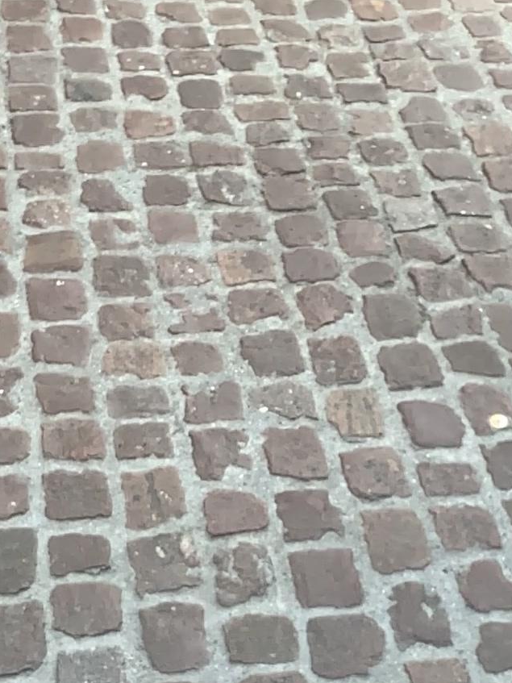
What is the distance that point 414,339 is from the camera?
2070 millimetres

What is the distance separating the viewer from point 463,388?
1994 mm

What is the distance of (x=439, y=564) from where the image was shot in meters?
1.74

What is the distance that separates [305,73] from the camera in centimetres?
264

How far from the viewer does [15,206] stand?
2.23 metres

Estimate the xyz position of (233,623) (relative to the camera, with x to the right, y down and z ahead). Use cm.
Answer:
(-3, 36, 164)

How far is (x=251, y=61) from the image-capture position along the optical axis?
265cm

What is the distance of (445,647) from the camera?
1.63m

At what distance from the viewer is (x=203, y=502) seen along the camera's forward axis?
1788mm

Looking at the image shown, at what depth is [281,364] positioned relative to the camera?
2.01 m
